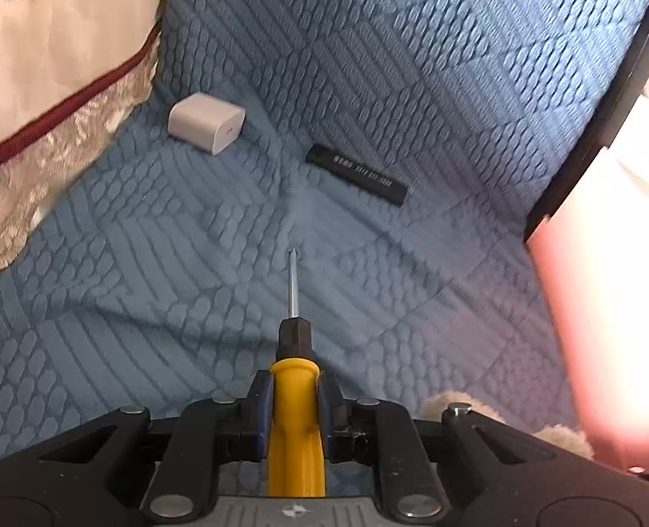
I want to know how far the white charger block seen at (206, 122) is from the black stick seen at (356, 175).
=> 12.3cm
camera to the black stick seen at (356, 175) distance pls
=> 33.0cm
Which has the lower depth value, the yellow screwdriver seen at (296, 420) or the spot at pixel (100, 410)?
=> the yellow screwdriver seen at (296, 420)
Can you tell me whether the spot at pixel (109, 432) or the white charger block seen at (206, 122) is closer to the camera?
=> the spot at pixel (109, 432)
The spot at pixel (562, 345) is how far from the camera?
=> 28.6cm
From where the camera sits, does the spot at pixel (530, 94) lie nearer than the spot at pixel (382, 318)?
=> no
